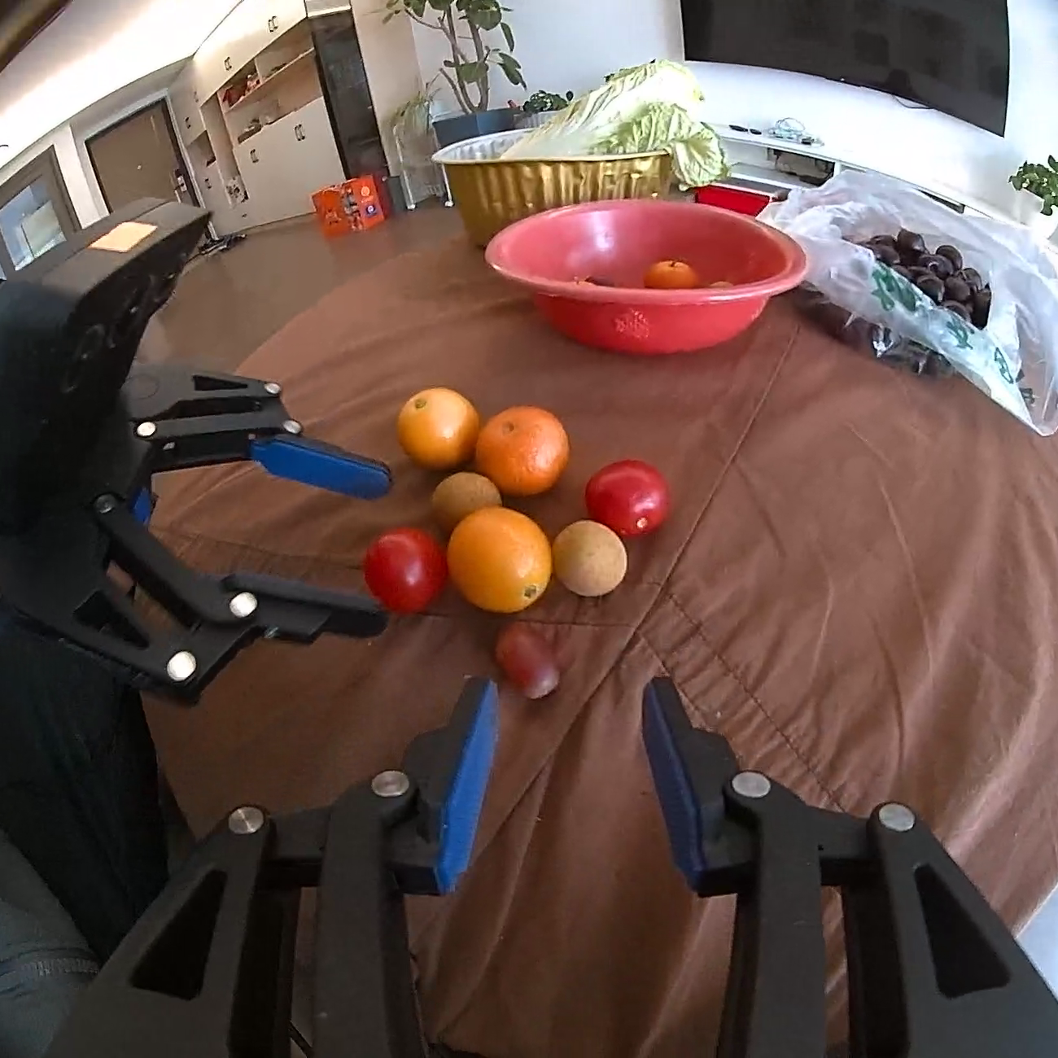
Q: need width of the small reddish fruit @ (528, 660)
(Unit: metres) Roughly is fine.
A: 0.02 metres.
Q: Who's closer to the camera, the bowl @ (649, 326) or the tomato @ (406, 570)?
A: The tomato.
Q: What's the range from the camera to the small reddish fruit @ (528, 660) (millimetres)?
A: 155 millimetres.
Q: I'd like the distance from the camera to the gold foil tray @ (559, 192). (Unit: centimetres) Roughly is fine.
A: 32 centimetres.
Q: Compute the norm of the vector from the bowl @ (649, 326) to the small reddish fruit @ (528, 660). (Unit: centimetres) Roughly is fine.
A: 18 centimetres.
